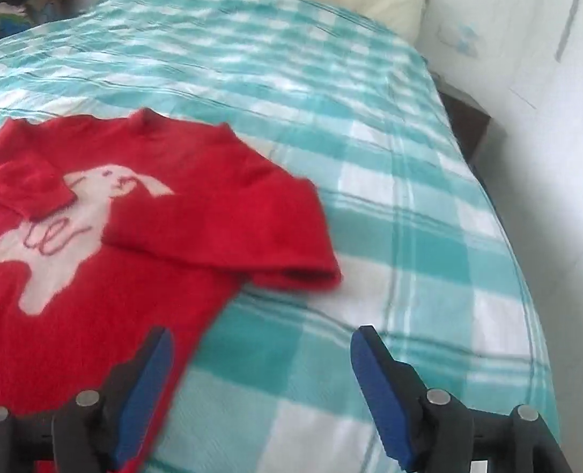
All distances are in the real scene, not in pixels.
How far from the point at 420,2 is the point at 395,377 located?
173.7cm

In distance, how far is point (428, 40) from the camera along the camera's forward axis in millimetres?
1448

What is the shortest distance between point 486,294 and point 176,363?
31.7 cm

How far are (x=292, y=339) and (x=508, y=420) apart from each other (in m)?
0.20

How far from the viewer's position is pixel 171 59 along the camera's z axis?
747 mm

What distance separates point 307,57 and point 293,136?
67.4 cm

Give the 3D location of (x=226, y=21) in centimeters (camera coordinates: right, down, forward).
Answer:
(-24.6, -88.5, 112.7)

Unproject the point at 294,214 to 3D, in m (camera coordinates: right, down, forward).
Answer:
(0.003, -0.023, 0.339)

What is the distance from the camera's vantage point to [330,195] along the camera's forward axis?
0.40 metres

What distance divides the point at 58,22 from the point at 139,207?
1.46 m

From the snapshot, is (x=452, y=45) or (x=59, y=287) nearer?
(x=59, y=287)

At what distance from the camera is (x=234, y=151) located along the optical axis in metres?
0.40

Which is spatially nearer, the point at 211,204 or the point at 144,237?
the point at 144,237

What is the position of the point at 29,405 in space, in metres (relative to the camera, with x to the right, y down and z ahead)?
(-0.176, 0.116, 0.149)

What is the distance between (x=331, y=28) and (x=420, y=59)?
0.40m

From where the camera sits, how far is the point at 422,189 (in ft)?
1.45

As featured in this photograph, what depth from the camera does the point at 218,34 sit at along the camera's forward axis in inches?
40.83

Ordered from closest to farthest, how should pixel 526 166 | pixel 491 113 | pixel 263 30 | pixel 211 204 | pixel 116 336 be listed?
pixel 116 336, pixel 211 204, pixel 263 30, pixel 526 166, pixel 491 113

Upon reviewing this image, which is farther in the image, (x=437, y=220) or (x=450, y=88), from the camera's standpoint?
(x=450, y=88)

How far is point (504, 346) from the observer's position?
0.27 m

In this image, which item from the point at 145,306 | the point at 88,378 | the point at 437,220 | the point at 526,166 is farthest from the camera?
the point at 526,166

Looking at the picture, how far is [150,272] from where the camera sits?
263mm

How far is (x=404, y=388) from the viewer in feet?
0.26
